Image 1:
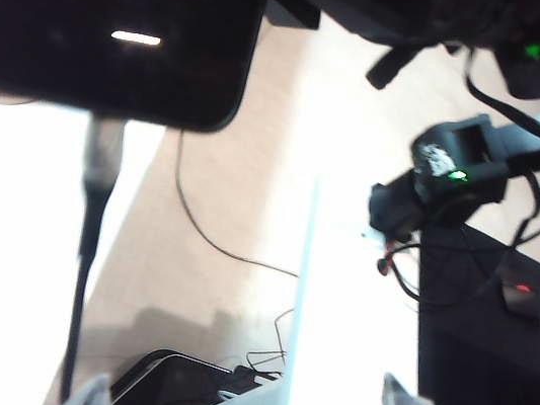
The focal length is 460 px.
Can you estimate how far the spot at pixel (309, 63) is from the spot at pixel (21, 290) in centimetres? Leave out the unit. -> 175.2
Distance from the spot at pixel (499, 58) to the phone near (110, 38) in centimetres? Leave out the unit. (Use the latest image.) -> 21.6
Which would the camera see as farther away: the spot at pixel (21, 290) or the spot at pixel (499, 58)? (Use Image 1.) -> spot at pixel (21, 290)
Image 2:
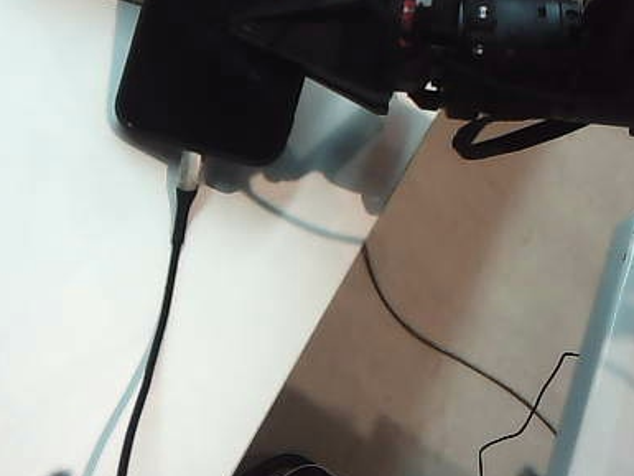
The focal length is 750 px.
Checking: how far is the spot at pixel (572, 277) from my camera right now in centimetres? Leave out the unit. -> 158.2
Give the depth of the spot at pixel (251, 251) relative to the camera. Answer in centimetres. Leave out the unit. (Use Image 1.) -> 134.6
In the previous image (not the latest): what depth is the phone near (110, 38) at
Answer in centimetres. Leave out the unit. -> 11.7
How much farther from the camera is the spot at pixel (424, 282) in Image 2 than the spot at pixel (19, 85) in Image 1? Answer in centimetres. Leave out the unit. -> 129.3
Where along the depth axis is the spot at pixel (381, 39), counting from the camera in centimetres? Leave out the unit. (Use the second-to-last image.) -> 17.4
